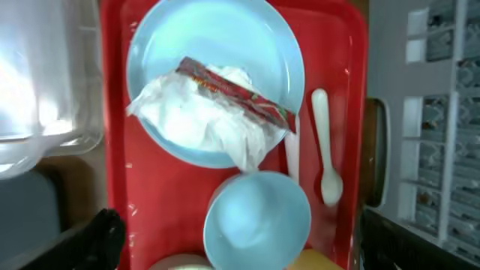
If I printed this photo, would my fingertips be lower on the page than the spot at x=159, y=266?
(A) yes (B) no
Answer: (B) no
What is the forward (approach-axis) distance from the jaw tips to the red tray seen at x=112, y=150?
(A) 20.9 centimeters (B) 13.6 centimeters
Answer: (B) 13.6 centimeters
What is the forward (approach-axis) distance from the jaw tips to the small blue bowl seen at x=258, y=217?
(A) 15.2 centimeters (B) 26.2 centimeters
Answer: (A) 15.2 centimeters
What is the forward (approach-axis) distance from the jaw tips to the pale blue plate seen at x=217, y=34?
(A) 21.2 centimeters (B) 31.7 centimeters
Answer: (A) 21.2 centimeters
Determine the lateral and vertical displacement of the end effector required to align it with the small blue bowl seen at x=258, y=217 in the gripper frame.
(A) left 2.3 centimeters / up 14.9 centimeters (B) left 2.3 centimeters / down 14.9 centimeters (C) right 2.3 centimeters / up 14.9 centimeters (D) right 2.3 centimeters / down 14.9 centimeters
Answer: (D) right 2.3 centimeters / down 14.9 centimeters
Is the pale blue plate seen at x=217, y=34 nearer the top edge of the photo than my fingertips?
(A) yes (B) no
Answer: (A) yes
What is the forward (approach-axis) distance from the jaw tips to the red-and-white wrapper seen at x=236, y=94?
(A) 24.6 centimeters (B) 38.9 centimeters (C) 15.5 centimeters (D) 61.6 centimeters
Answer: (C) 15.5 centimeters
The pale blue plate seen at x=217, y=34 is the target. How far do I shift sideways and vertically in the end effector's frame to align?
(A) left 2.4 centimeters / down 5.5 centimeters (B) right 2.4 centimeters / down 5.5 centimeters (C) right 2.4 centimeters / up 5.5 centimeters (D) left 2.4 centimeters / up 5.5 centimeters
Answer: (D) left 2.4 centimeters / up 5.5 centimeters
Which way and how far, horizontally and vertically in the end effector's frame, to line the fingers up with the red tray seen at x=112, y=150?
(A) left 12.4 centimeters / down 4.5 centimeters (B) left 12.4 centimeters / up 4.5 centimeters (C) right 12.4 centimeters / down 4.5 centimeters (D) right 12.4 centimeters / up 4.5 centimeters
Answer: (A) left 12.4 centimeters / down 4.5 centimeters
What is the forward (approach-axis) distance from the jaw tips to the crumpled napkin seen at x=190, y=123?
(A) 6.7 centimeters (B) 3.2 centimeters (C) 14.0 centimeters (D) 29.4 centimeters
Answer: (C) 14.0 centimeters
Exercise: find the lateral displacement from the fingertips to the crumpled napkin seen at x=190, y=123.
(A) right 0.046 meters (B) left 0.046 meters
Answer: (B) left 0.046 meters
